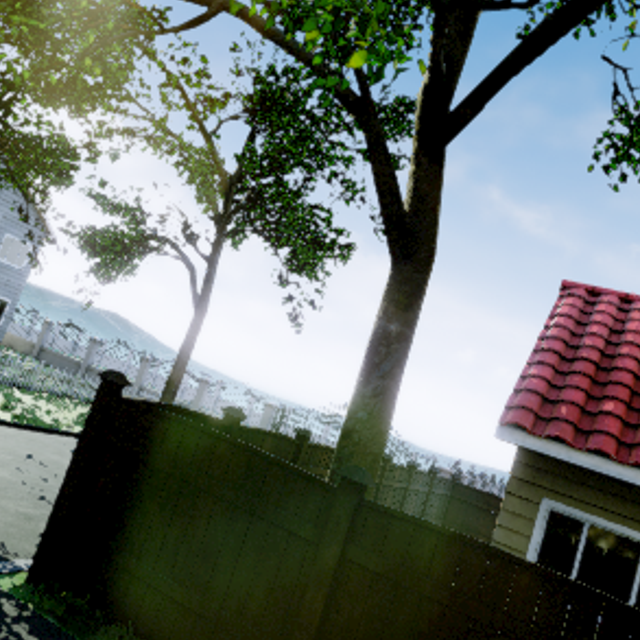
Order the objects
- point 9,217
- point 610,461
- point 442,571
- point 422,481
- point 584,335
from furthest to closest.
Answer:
point 9,217 > point 422,481 > point 584,335 > point 610,461 > point 442,571

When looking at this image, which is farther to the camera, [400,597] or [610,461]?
[610,461]

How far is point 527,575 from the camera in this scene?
19.4 feet

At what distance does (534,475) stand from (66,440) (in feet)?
35.9

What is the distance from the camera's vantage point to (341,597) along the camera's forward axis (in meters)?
6.32

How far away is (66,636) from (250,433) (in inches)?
185

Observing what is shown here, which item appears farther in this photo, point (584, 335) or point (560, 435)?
point (584, 335)

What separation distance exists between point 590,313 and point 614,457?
3.93 meters

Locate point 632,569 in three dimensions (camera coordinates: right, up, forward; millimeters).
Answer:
(4200, -3400, 10997)

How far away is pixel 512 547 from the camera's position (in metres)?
11.5

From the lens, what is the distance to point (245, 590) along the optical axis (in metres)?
6.58

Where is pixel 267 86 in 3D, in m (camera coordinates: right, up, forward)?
(-1.83, 7.80, 22.65)

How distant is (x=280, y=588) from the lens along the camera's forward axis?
6488mm

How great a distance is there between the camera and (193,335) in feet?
86.6

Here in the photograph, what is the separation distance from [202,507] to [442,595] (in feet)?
7.53

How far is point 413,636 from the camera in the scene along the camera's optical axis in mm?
6068

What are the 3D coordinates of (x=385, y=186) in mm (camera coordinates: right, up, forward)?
(851, 1907, 10004)

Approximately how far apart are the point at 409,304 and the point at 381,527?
4065 millimetres

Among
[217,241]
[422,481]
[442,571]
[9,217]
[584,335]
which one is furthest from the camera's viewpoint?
[9,217]

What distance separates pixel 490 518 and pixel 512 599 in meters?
21.0

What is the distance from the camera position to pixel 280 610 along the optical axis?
6445 millimetres

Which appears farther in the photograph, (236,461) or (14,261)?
(14,261)

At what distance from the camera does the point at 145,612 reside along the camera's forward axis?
22.5ft
